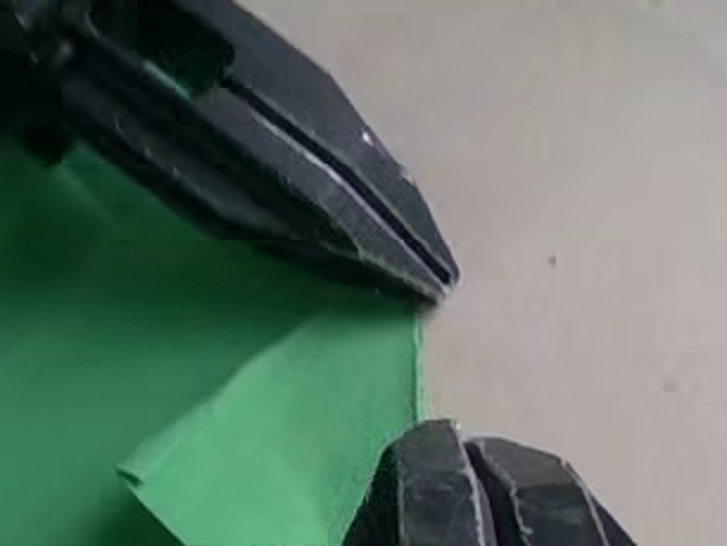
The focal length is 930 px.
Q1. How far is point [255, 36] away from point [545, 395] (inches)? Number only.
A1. 2.9

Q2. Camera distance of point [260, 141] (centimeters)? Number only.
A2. 14.9

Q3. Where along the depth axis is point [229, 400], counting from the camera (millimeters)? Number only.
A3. 148

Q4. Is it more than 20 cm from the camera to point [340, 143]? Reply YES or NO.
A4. NO.

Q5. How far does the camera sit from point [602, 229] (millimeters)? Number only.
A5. 163

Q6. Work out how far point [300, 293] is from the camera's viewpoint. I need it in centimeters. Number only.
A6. 16.6

